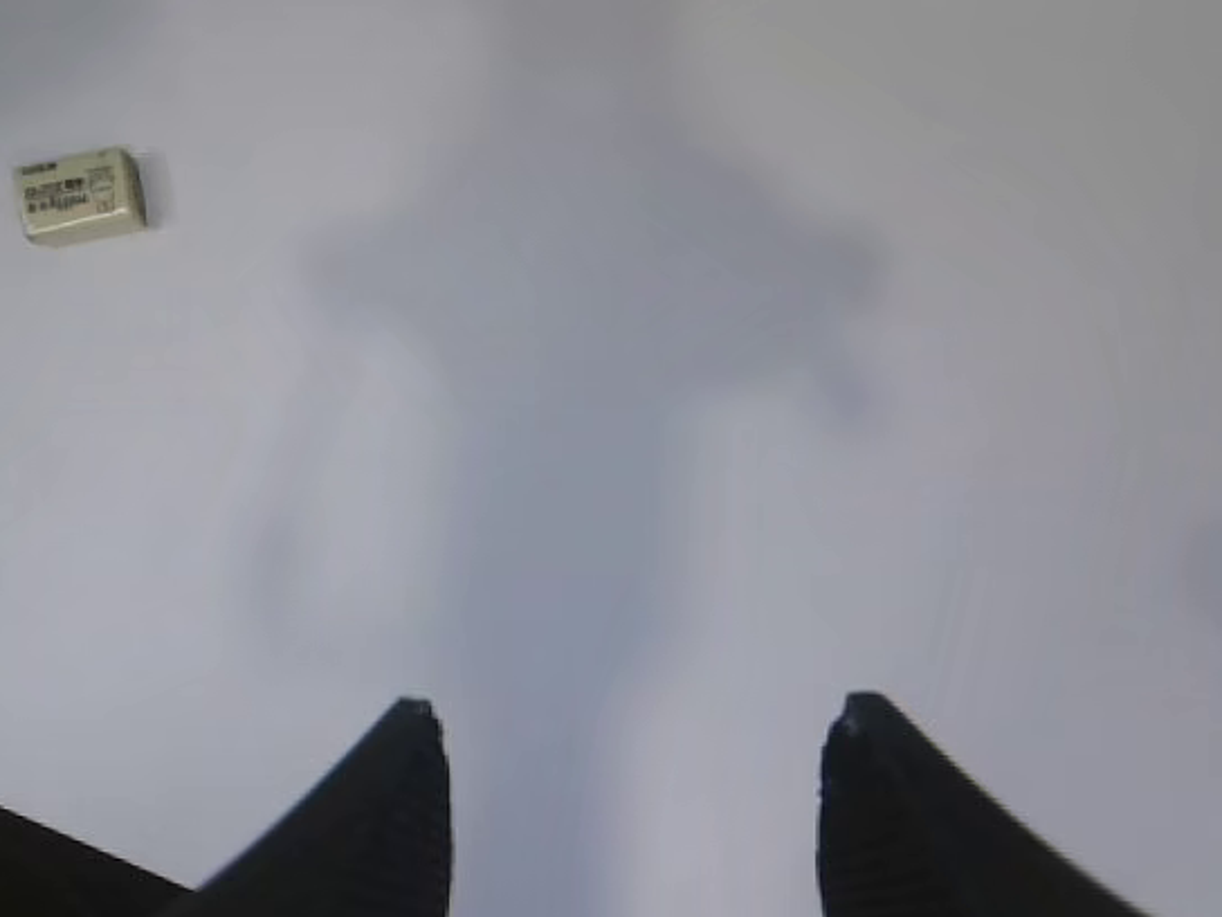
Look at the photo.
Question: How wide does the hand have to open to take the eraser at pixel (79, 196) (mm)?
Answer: 24 millimetres

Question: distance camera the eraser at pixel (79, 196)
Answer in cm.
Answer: 32.7 centimetres

